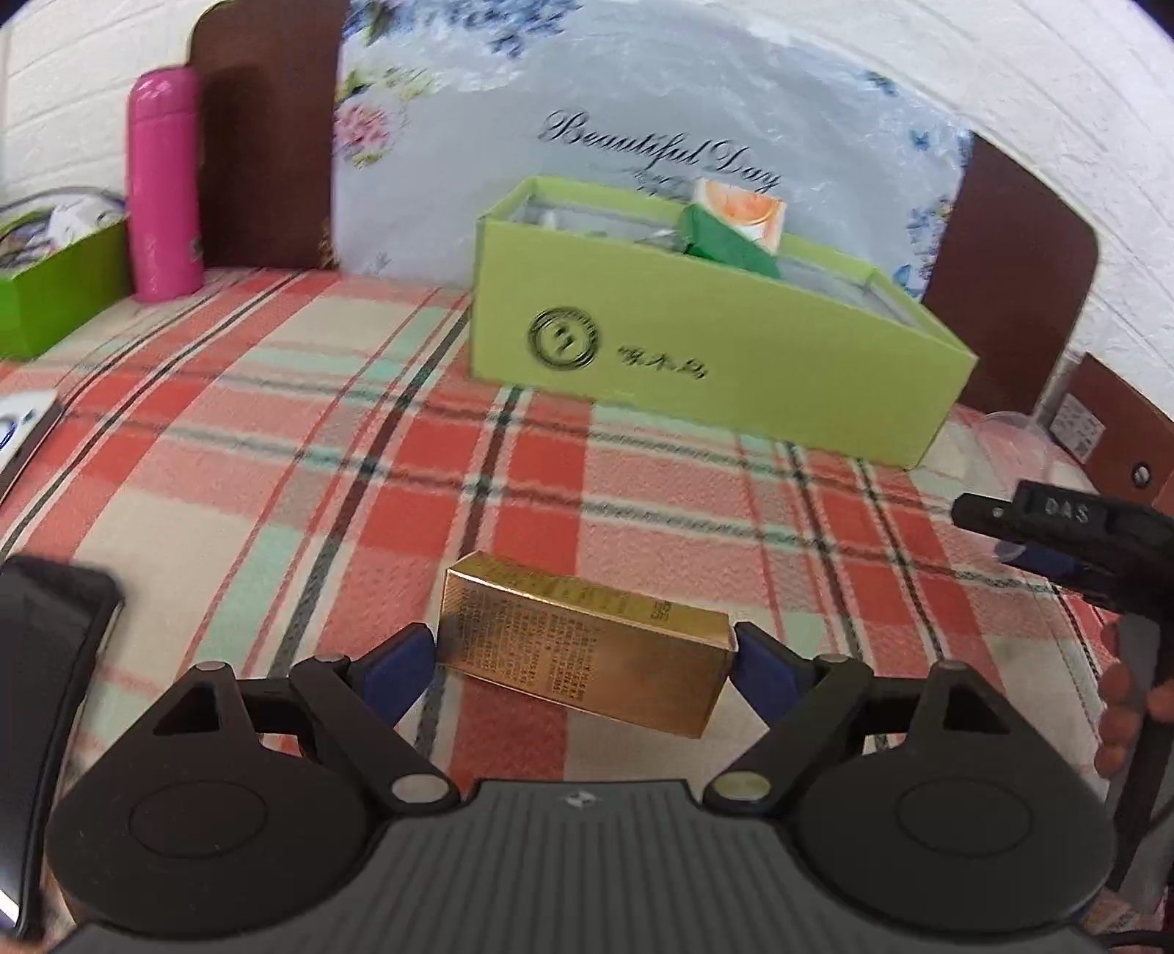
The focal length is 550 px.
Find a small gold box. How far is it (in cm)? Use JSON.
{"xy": [569, 641], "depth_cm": 13.2}
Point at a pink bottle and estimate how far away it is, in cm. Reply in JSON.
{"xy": [156, 260], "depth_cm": 29.8}
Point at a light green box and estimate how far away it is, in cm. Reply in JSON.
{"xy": [642, 326], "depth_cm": 25.2}
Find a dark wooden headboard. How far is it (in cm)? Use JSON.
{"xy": [1017, 263], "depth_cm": 33.5}
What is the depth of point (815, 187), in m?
0.33
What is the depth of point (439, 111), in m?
0.30
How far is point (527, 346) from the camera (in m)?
0.26
